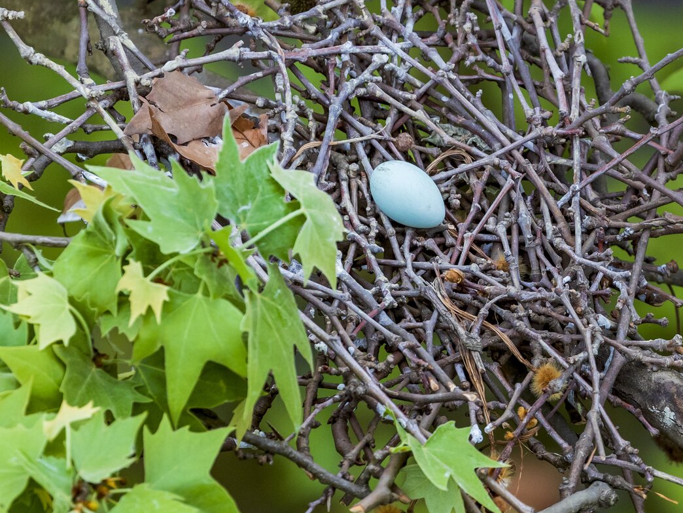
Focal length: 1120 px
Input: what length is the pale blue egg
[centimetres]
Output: 4.6
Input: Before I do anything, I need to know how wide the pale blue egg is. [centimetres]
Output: 3.1
